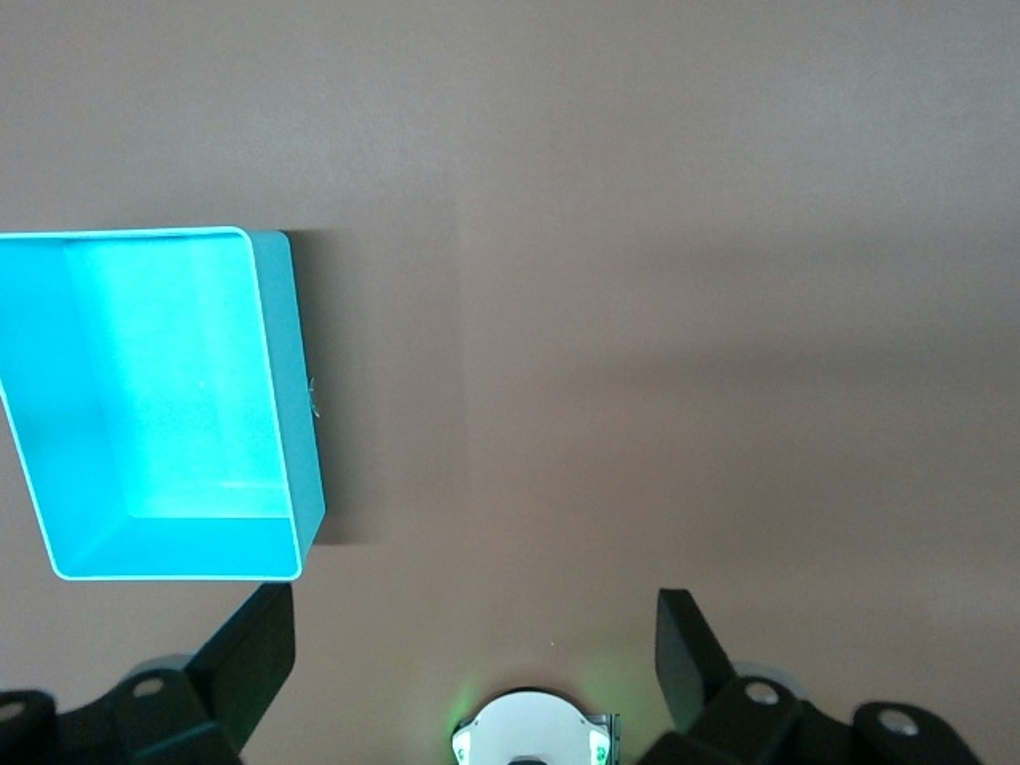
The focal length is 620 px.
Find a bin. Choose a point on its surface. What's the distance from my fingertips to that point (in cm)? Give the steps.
Where the fingertips would meet: pixel (476, 622), depth ≈ 16.4 cm
Bin: pixel (298, 400), depth ≈ 59.8 cm
Forward = object depth - fingertip depth = 59.8 - 16.4 = 43.4 cm
Right of the fingertips ≈ -19.9 cm
Down from the fingertips ≈ -5.1 cm
Straight-line distance = sqrt(forward^2 + right^2 + down^2) = sqrt(43.4^2 + (-19.9)^2 + (-5.1)^2) = 48.0 cm
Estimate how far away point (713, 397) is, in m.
0.612
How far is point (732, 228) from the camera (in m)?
0.562
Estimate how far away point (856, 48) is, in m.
0.515
